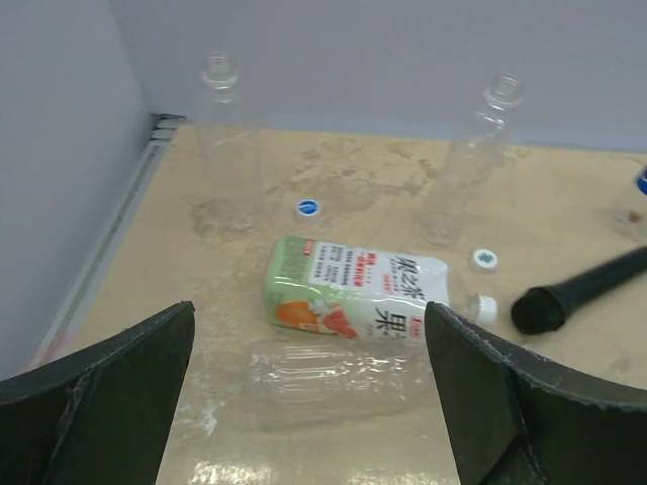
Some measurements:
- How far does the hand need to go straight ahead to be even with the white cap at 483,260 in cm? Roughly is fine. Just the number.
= 22
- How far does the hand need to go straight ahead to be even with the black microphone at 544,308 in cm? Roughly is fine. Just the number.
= 13
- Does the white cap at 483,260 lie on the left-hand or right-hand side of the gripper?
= right
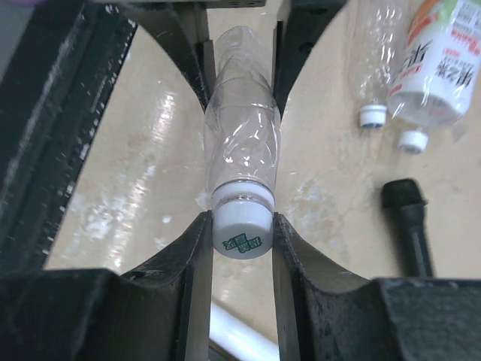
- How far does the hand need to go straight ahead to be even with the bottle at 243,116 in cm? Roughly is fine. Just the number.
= 5
